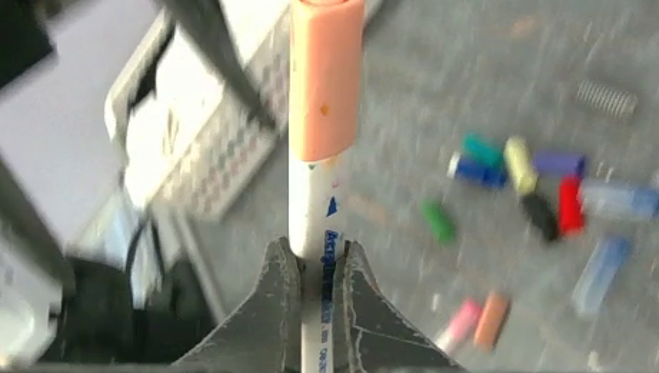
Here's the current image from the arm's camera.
depth to the spot at pixel (515,202) = 39 cm
depth to the spot at pixel (399,37) = 52 cm
depth to the spot at pixel (290,246) = 13 cm
depth to the spot at pixel (55,300) = 44 cm
